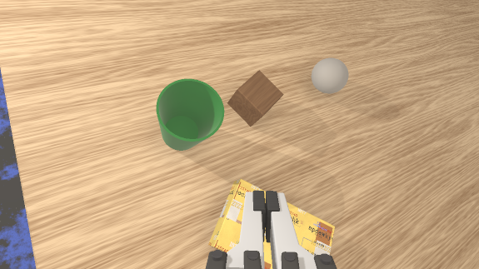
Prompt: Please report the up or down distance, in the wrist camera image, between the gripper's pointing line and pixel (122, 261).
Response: It's 6.4 inches down.

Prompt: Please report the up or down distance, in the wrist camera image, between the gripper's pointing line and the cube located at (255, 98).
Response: It's 0.6 inches up.

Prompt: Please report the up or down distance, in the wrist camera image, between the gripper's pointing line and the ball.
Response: It's 1.6 inches up.

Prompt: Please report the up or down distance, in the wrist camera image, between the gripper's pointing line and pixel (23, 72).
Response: It's 2.3 inches up.

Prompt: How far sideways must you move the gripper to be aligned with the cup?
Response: I'd say 4.2 inches left.

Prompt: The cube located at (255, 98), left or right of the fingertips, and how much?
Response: 0.1 inches left, more or less.

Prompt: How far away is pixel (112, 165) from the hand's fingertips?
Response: 10.9 inches away.

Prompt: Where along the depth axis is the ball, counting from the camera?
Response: Looks like 19.1 inches.

